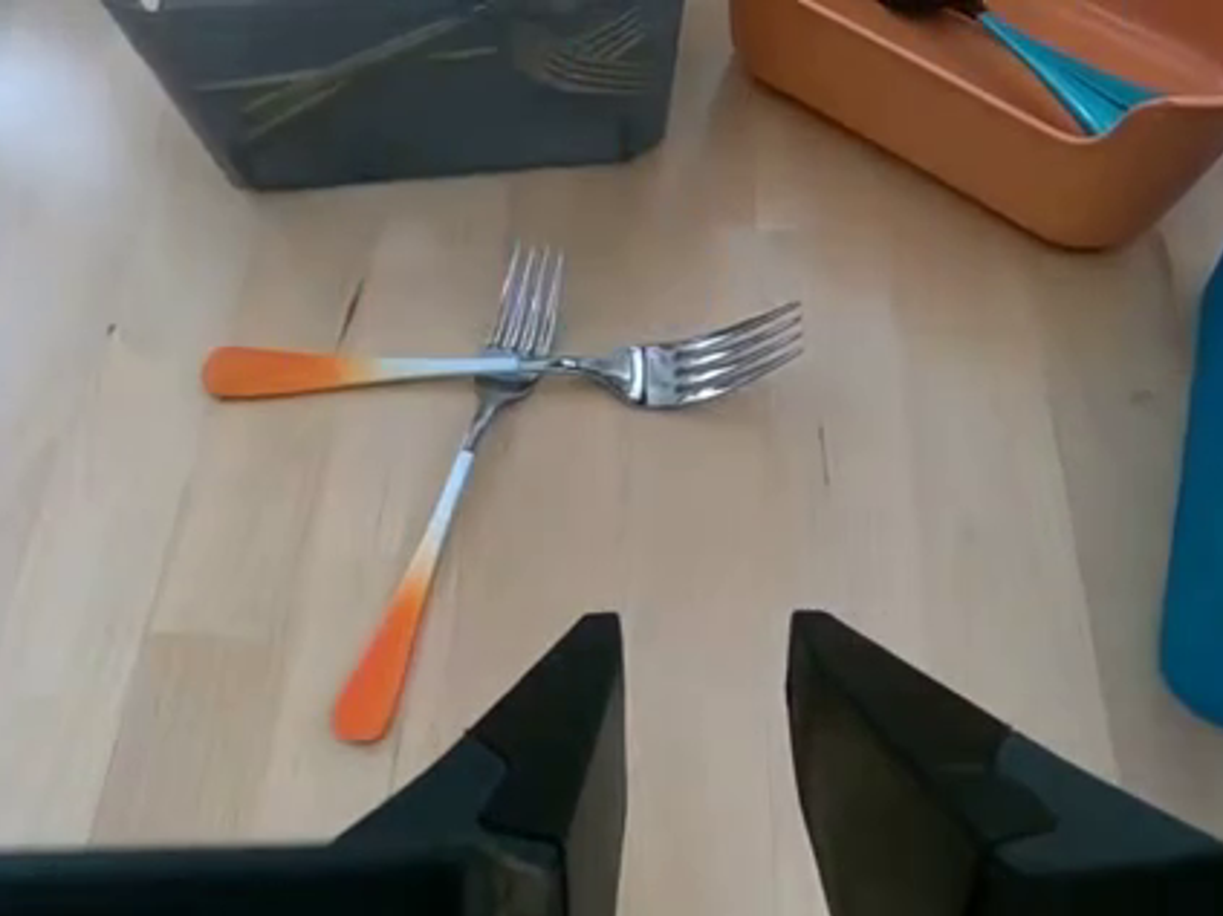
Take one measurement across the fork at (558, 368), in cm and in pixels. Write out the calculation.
True size ~ 19.8 cm
Edge pixels: (222, 396), (801, 349)
Size in pixels = sqrt((801 - 222)**2 + (396 - 349)**2) = 581 px
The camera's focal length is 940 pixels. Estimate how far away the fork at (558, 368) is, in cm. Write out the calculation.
Depth = focal length * true size / size in pixels = 940 * 19.8 / 581 = 32.0 cm
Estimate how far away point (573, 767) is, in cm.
7.0
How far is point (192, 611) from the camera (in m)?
0.29
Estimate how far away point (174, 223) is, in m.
0.36
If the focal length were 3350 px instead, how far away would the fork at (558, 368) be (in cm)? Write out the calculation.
Depth = focal length * true size / size in pixels = 3350 * 19.8 / 581 = 114.2 cm
